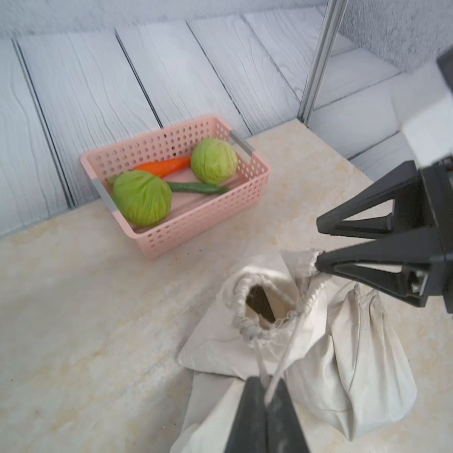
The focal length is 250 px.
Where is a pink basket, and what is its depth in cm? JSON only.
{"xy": [199, 211], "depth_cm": 43.5}
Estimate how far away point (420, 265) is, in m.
0.145
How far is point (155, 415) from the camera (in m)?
0.331
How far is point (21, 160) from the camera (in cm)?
39.1
